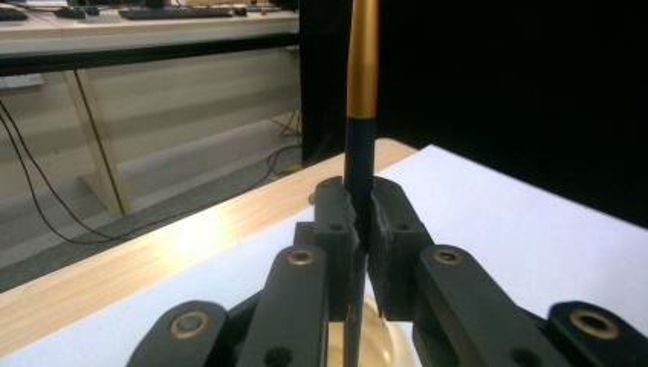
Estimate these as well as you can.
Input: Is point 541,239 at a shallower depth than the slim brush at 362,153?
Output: No.
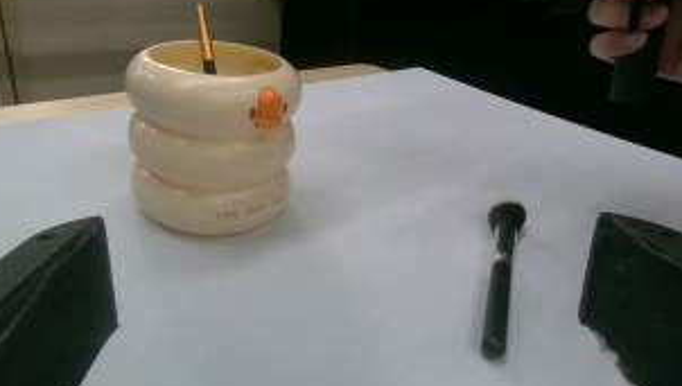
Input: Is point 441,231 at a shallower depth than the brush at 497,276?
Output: No.
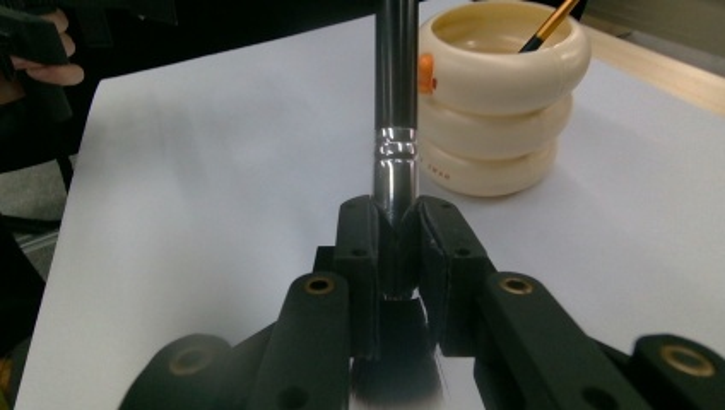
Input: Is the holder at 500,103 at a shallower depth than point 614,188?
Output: Yes.
